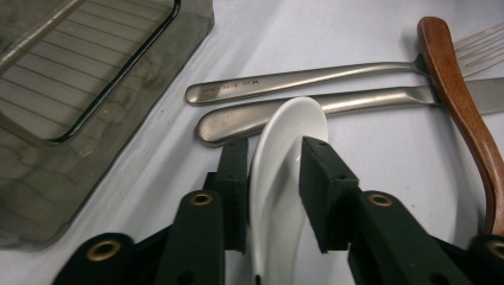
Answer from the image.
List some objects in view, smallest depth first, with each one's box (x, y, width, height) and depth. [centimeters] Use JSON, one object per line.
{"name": "metal knife", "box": [196, 78, 308, 69], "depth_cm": 12.4}
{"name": "gray transparent plastic container", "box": [0, 0, 214, 249], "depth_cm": 14.0}
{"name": "brown wooden utensil", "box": [417, 17, 87, 219], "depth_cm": 14.3}
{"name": "metal fork", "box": [185, 24, 319, 82], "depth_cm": 14.6}

